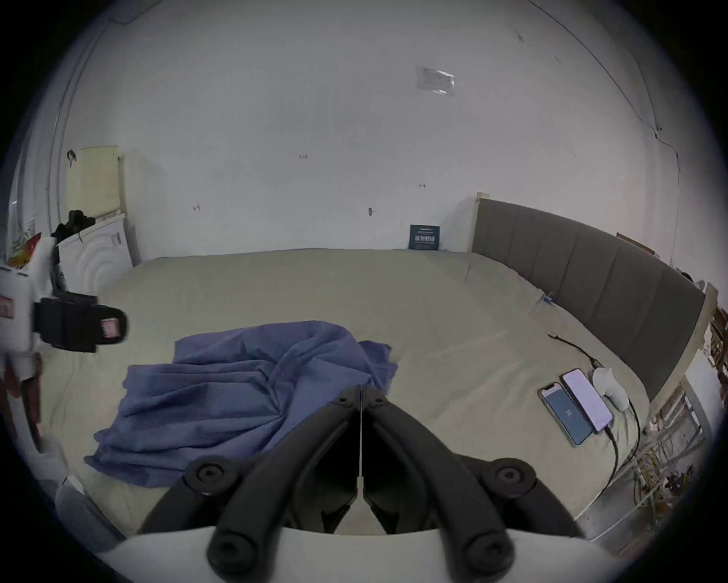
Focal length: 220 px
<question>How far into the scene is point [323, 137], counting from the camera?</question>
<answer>0.864 m</answer>
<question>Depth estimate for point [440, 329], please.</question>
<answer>0.466 m</answer>
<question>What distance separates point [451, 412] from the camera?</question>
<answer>0.287 m</answer>
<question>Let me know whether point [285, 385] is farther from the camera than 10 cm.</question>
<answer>yes</answer>
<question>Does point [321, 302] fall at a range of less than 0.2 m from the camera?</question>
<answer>no</answer>
